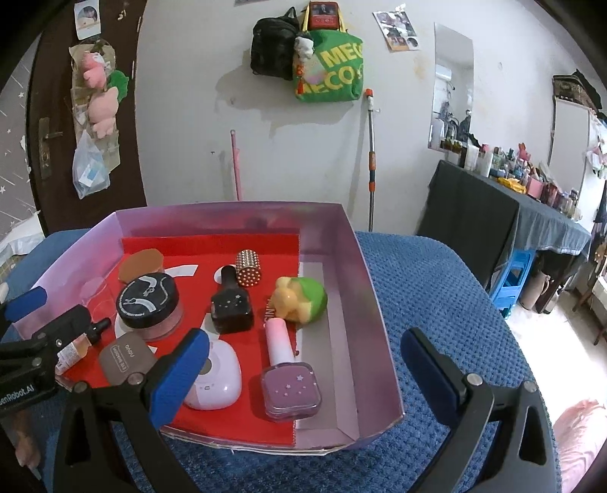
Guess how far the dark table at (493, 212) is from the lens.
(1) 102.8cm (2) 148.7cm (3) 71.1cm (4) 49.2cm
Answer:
3
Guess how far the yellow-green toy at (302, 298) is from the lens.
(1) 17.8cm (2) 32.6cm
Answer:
1
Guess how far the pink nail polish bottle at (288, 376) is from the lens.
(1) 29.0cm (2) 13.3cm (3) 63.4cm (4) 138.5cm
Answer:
2
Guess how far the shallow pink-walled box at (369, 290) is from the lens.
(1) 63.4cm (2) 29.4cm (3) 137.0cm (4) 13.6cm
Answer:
4
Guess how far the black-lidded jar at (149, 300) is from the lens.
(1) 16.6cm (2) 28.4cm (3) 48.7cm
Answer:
1
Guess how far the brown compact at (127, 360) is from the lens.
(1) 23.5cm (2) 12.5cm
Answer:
2
